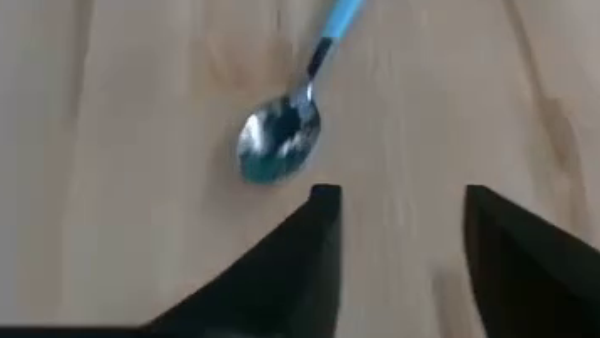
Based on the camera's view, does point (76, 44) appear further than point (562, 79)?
Yes

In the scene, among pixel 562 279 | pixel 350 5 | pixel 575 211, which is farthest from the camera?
pixel 350 5

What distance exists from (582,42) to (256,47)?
0.14m

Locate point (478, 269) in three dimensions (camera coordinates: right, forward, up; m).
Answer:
(0.032, 0.096, -0.018)

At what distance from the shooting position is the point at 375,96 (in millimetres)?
226

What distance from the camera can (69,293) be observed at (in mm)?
207

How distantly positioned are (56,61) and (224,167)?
89 mm

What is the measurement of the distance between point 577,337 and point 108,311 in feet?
0.57

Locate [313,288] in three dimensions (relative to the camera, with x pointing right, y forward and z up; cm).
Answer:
(0.2, 7.1, -1.5)

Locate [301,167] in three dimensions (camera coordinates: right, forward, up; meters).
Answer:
(0.001, 0.217, 0.001)

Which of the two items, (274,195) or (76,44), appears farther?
(76,44)

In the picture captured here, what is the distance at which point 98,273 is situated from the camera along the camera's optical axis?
20.8cm

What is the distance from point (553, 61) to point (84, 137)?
199mm

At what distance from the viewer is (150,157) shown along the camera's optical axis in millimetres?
223

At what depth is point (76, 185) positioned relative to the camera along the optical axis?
22.1 cm

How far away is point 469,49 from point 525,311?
0.570ft

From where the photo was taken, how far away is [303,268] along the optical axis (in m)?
0.07

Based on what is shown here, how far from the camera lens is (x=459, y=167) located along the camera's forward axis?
21.2 centimetres

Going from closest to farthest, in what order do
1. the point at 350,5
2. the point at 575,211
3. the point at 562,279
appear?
the point at 562,279, the point at 575,211, the point at 350,5

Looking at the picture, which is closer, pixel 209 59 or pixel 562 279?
pixel 562 279

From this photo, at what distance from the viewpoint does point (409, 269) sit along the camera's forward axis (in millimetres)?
200

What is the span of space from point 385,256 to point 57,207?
0.12 m

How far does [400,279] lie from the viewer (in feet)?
0.65
